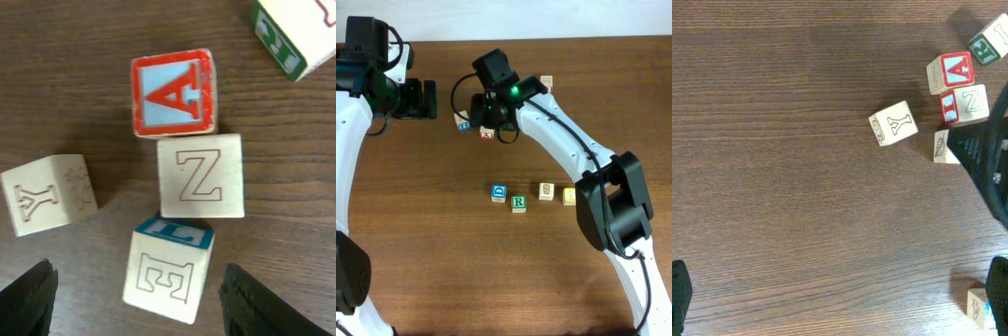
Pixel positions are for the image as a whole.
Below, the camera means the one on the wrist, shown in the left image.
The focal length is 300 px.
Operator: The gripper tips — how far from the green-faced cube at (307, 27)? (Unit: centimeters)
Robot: Estimated at 9.8 cm.
